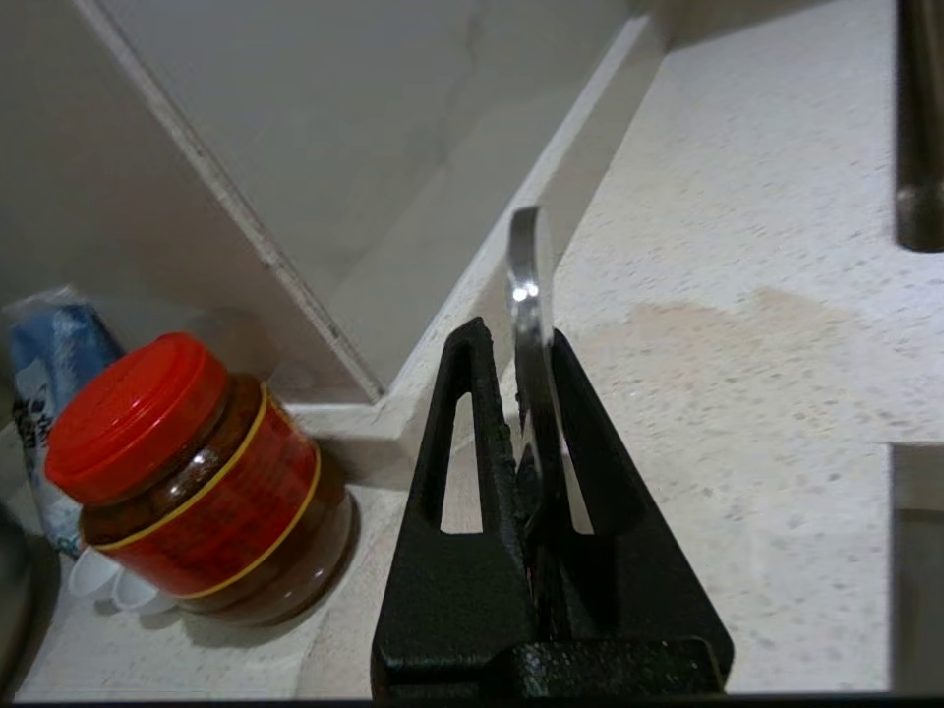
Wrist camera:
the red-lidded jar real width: 8.4 cm
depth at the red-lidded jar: 22.8 cm
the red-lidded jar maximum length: 12.6 cm
